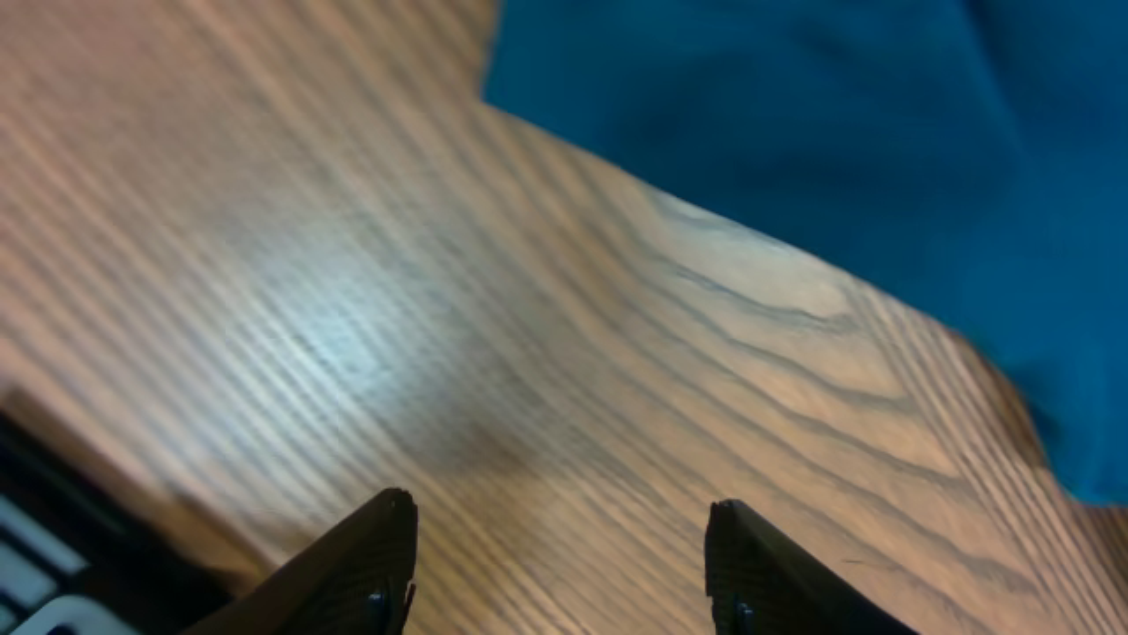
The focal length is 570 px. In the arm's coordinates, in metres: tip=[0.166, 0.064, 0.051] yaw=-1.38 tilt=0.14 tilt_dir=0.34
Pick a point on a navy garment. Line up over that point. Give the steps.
Navy garment: at (894, 129)
Going straight down, the gripper lands at: (568, 369)
Offset right in the picture ~ 0.075 m
Offset up in the picture ~ 0.064 m
Picture right, in the arm's axes = (cos(yaw), sin(yaw)) = (cos(-1.38), sin(-1.38)) = (0.190, -0.982)
Picture up, in the arm's axes = (-sin(yaw), cos(yaw)) = (0.982, 0.190)
Move = offset right * picture right + offset up * picture up = 0.075 * (0.190, -0.982) + 0.064 * (0.982, 0.190) = (0.077, -0.061) m
Goal = tip + move = (0.166, 0.064) + (0.077, -0.061) = (0.243, 0.003) m
Length of the move = sqrt(0.077**2 + (-0.061)**2) = 0.098 m
Lined up before moving (within 0.02 m)? 0.098 >= 0.02, so no
